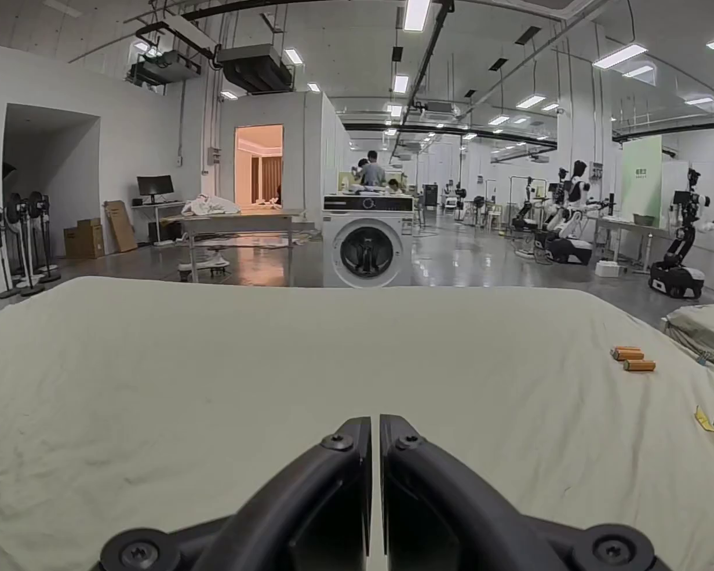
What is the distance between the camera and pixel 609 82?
15.874ft

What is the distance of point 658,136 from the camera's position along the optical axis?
310.8 cm

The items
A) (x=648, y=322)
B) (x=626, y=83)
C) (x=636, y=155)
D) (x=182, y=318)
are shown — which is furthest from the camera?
(x=626, y=83)

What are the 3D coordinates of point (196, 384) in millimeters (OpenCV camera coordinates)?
(-267, 163, 493)

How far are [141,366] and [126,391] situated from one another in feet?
0.292

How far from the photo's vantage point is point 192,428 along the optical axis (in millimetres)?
390

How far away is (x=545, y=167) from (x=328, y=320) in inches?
330.60

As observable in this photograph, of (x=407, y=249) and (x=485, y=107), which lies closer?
(x=407, y=249)

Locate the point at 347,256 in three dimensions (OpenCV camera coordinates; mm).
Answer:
(-67, -196, 2247)

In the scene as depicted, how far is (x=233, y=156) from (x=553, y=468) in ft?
25.299

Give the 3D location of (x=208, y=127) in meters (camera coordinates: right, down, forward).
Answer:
(-3.196, -3.304, 6.023)

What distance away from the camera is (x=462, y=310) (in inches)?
33.07

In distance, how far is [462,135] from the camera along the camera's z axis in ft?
23.412

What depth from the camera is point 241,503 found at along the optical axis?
0.283 m

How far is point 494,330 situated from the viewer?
70.4cm

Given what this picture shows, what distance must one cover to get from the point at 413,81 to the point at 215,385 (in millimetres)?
8685

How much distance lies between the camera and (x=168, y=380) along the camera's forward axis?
0.495 meters

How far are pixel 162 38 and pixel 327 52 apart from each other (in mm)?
4493

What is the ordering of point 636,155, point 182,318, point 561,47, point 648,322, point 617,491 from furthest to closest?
point 561,47 > point 636,155 > point 648,322 > point 182,318 > point 617,491

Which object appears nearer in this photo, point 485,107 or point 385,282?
point 385,282

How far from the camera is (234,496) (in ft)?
0.956

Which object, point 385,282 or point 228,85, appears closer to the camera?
point 385,282

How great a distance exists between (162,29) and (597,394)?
7386mm
